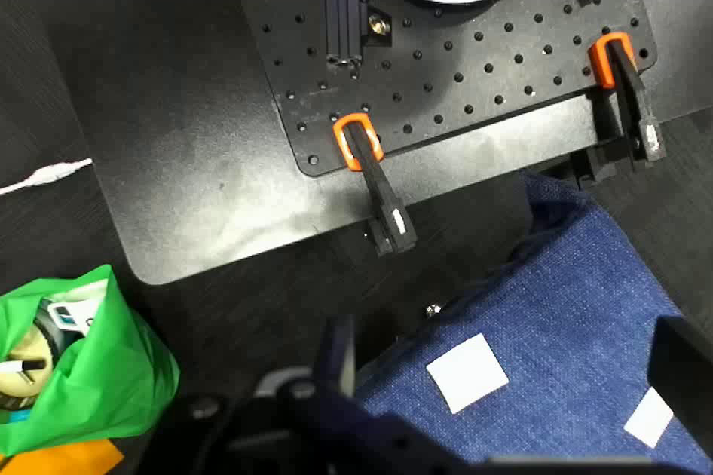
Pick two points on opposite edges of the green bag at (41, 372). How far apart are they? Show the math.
Actual size ≈ 29.7 cm
Edges: (23, 285), (57, 445)
Size in the image = √((57 - 23)² + (445 - 285)²) = 164 px
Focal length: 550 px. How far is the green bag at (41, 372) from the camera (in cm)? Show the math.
Distance from the camera = focal length × actual size / size in the image = 550 × 29.7 / 164 = 99.6 cm
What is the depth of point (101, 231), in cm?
119.4
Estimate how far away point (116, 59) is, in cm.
49.5
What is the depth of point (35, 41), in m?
1.174
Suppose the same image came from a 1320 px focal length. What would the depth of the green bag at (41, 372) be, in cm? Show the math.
Distance from the camera = focal length × actual size / size in the image = 1320 × 29.7 / 164 = 239.0 cm
